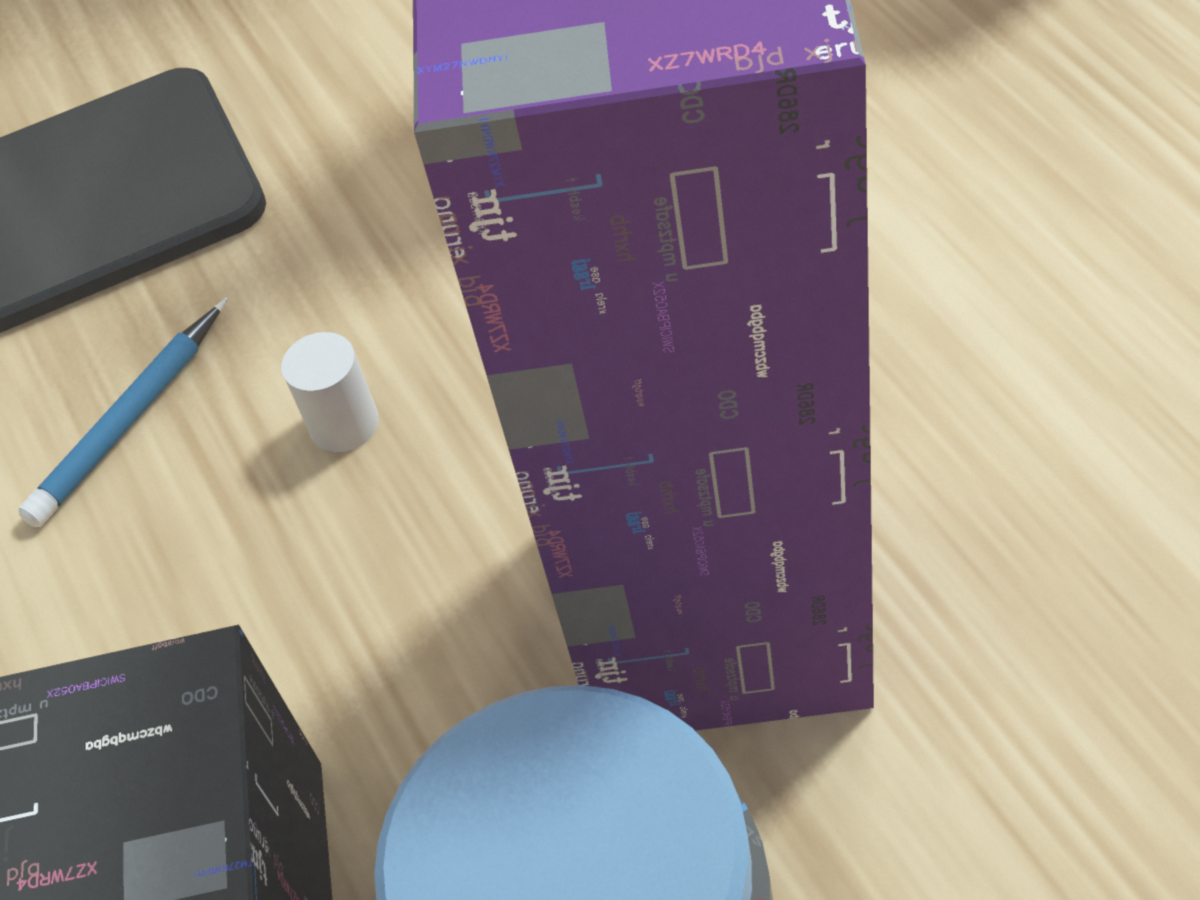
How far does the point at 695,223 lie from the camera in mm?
266

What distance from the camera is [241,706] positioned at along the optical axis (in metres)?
0.344

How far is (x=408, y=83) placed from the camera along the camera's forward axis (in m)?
0.547

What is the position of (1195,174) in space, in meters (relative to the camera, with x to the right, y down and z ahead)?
(0.165, -0.076, 0.481)

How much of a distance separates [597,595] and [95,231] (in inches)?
9.47

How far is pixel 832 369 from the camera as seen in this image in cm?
29.7

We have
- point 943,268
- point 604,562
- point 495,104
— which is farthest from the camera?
point 943,268

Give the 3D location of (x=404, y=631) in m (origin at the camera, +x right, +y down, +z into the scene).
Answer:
(-0.048, 0.045, 0.428)

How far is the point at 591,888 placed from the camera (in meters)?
0.282

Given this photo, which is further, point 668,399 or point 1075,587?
point 1075,587

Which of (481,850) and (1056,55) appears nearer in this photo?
(481,850)

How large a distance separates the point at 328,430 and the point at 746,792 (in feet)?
0.484

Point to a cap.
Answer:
[330, 391]

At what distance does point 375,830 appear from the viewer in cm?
39.7

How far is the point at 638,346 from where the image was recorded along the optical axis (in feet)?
0.947

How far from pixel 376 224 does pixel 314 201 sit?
23 mm

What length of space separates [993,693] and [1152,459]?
3.04 inches

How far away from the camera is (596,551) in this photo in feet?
1.107
